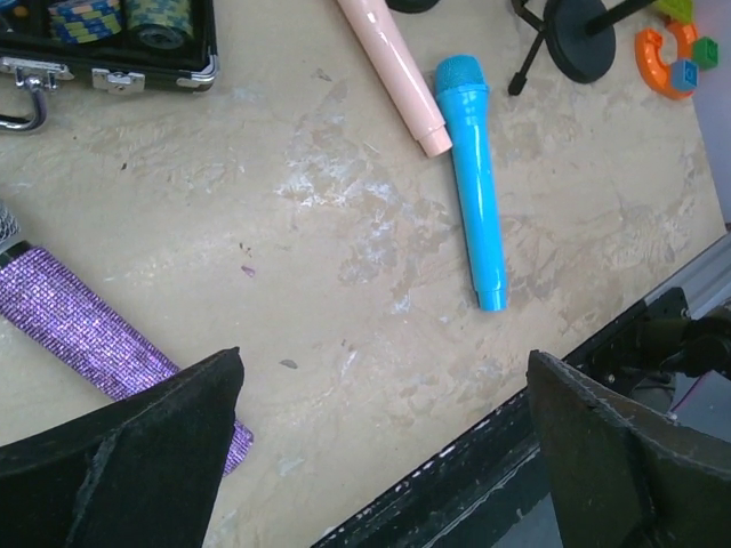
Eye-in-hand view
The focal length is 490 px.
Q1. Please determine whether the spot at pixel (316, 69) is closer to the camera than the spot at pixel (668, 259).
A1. yes

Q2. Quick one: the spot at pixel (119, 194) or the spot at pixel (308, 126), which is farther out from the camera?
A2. the spot at pixel (308, 126)

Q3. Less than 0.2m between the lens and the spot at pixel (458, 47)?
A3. no

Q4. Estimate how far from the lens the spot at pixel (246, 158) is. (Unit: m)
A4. 0.384m

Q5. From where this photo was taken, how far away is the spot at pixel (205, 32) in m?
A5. 0.342m

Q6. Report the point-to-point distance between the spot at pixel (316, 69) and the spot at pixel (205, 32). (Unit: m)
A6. 0.098m

